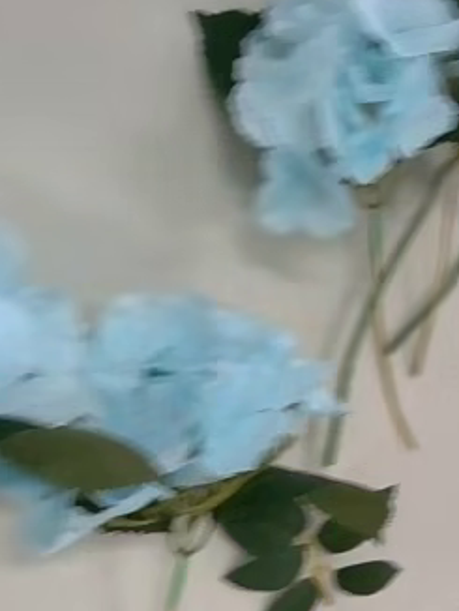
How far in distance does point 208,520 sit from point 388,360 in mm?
159

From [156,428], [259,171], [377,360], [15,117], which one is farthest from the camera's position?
[377,360]

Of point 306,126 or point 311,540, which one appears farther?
point 311,540

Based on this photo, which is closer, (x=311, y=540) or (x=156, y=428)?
(x=156, y=428)

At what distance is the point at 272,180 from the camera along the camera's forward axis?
13.67 inches

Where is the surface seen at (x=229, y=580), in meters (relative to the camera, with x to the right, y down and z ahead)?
(-0.001, 0.158, 0.409)

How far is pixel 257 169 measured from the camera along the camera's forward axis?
0.391 metres

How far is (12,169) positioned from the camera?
31.9 centimetres

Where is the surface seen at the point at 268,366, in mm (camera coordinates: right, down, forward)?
(17, 26, 313)

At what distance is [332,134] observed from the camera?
32.5cm

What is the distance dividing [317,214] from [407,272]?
0.138 m

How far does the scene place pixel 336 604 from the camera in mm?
469

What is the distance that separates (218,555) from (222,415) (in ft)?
0.532

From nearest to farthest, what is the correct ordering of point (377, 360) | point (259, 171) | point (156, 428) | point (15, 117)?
point (156, 428)
point (15, 117)
point (259, 171)
point (377, 360)

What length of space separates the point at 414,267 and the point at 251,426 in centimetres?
22.8

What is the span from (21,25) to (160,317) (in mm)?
127

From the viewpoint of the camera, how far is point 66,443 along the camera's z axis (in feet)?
0.790

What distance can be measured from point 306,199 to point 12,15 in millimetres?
141

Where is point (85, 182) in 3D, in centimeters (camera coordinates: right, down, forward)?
(-6.2, -5.2, 33.8)

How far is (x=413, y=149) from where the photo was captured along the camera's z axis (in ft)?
1.091

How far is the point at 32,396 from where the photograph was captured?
237 mm

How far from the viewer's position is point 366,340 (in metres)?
0.453

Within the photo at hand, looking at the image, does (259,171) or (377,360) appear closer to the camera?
(259,171)
